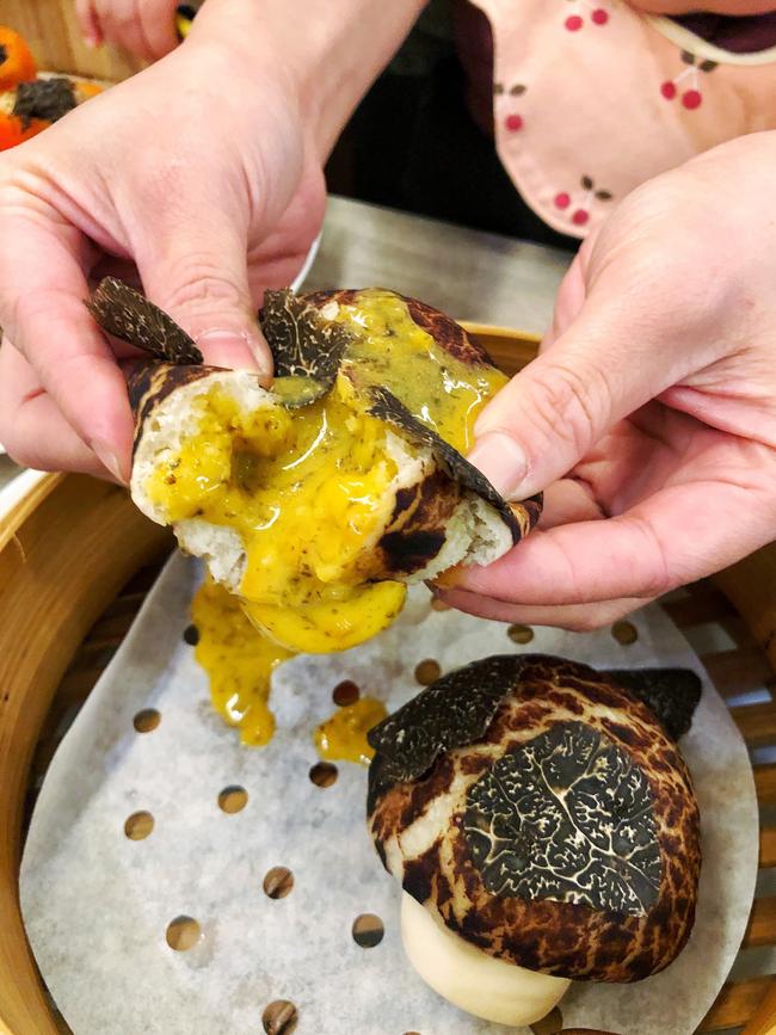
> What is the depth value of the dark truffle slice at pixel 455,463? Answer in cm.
27.0 cm or so.
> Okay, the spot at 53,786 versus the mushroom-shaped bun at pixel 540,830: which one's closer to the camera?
Looks like the mushroom-shaped bun at pixel 540,830.
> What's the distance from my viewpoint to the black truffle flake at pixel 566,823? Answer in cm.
Close to 31.5 cm.
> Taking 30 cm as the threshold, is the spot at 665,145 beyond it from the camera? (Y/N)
Y
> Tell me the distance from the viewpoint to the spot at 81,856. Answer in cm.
Depth: 36.7 cm.
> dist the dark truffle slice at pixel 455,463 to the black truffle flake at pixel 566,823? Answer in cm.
Roughly 9.2 cm in a straight line.
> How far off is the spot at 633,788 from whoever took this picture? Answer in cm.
It's about 32.2 cm away.
